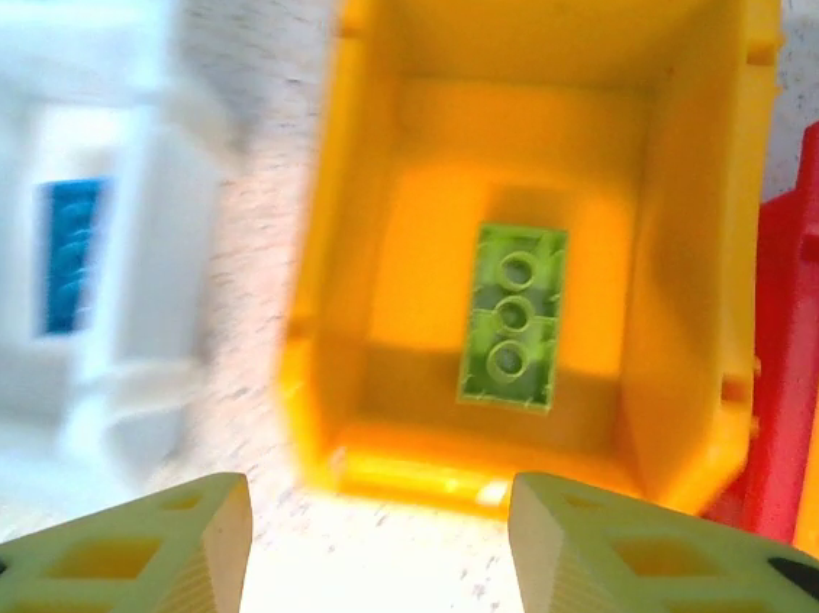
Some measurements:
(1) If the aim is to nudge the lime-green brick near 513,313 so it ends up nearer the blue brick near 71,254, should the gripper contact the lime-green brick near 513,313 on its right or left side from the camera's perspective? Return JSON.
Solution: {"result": "right"}
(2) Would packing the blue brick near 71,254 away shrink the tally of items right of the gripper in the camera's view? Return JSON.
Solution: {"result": "no"}
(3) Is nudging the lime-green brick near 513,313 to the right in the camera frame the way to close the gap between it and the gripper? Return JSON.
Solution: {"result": "no"}
